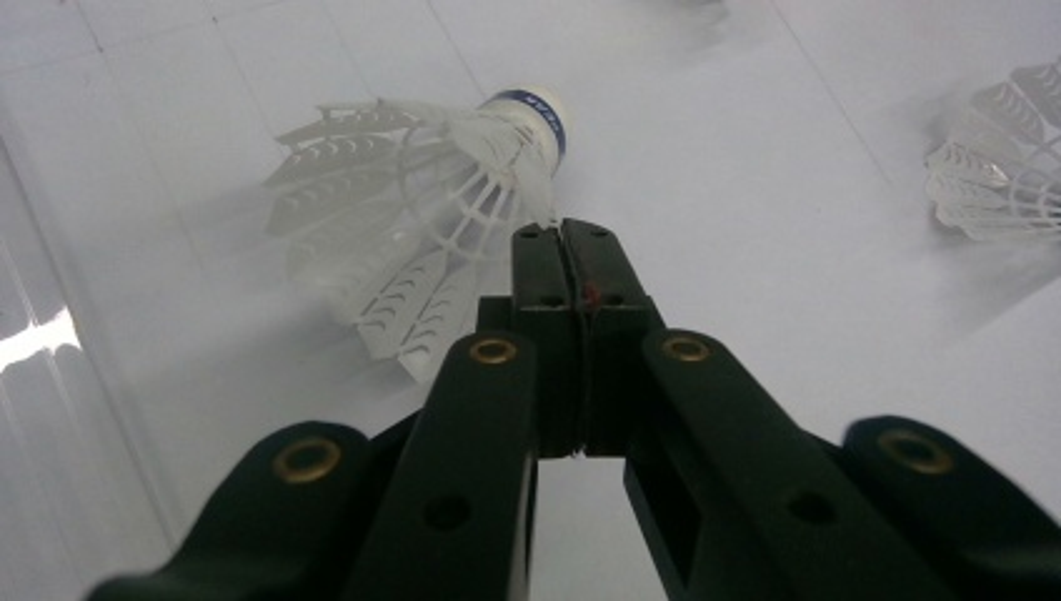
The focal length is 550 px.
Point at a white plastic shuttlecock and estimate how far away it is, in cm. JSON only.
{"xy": [992, 186], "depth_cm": 20.0}
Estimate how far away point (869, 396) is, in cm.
17.3
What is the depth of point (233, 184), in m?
0.147
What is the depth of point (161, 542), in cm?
12.4
